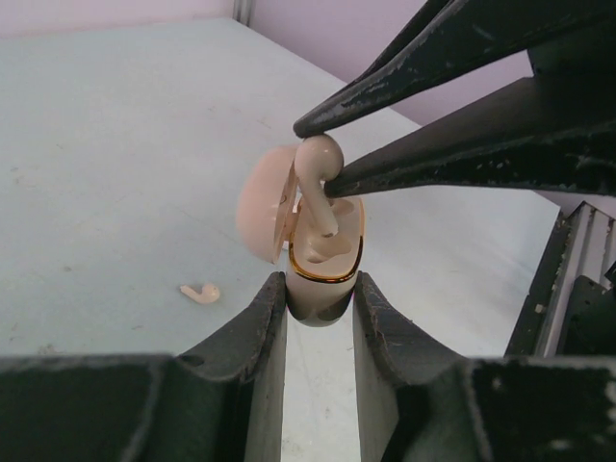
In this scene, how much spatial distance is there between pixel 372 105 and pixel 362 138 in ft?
1.685

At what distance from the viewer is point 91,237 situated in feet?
1.179

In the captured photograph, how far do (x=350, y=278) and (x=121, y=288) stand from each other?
10.38 inches

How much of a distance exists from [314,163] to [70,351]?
0.252 m

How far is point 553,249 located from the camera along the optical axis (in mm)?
529

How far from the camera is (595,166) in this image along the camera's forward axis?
0.080 metres

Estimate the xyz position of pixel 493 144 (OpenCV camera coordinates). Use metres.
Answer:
(0.043, -0.020, 0.093)

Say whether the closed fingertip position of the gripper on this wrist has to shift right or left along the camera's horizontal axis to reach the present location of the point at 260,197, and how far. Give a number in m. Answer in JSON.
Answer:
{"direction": "left", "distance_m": 0.019}

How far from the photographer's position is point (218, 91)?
0.595 m

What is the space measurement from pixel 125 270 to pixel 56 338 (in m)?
0.071

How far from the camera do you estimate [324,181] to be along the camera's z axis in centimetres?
12.9

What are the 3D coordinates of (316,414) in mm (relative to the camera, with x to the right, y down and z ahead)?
(6, 131, 294)

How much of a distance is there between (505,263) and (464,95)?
32.5 cm

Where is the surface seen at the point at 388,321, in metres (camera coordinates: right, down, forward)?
(0.019, 0.021, 0.097)

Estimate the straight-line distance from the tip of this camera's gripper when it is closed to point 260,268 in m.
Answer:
0.236

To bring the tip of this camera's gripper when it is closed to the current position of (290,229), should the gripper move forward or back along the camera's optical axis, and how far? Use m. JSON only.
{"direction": "back", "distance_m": 0.021}

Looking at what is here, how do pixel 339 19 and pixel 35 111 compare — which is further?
pixel 339 19

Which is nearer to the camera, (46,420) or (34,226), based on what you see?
(46,420)

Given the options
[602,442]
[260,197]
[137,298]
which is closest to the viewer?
[602,442]

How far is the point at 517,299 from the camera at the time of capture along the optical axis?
43.5 centimetres

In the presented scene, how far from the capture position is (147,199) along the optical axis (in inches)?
16.02

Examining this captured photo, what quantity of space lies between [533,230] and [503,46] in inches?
21.15

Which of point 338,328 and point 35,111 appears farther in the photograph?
point 35,111

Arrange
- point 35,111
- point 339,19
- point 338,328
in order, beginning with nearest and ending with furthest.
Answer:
point 338,328
point 35,111
point 339,19

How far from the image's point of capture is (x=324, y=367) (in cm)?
32.3

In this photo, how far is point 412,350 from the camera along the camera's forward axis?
0.079 meters

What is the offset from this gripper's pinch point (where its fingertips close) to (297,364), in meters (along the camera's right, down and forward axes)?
(-0.013, 0.085, 0.170)
